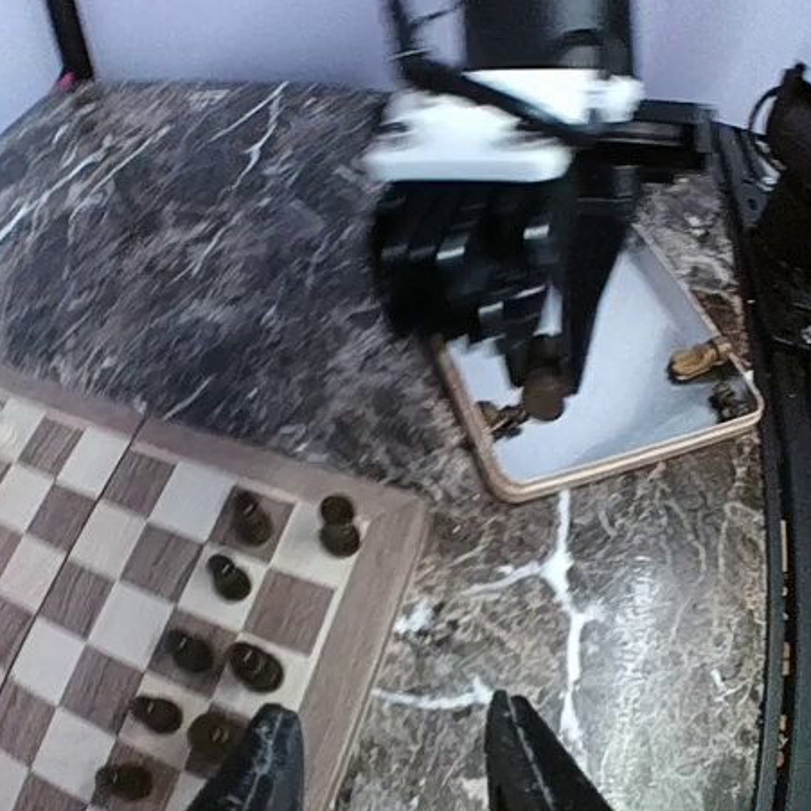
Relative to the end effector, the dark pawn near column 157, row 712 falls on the left.
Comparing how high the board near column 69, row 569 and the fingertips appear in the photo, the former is higher.
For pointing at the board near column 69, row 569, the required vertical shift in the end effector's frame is down.
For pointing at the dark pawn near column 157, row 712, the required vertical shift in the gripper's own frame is down.
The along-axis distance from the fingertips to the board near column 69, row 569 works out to 12.7 centimeters.
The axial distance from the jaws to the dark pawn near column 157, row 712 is 7.5 centimeters.
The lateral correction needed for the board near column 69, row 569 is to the left.
